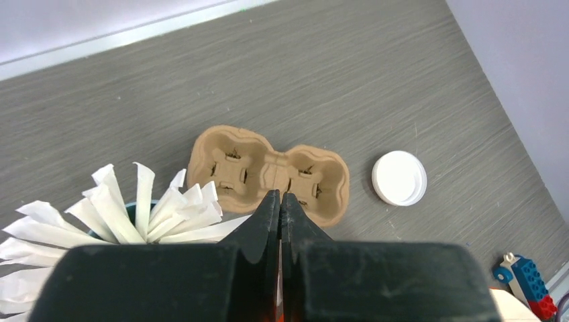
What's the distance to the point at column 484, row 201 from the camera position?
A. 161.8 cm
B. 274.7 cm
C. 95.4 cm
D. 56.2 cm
D

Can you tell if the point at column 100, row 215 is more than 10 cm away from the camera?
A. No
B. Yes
B

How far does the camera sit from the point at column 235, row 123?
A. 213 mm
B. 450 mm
B

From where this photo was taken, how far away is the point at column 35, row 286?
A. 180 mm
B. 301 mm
A

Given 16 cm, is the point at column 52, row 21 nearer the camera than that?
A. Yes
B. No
B

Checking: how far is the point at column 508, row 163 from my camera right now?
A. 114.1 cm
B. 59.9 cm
B

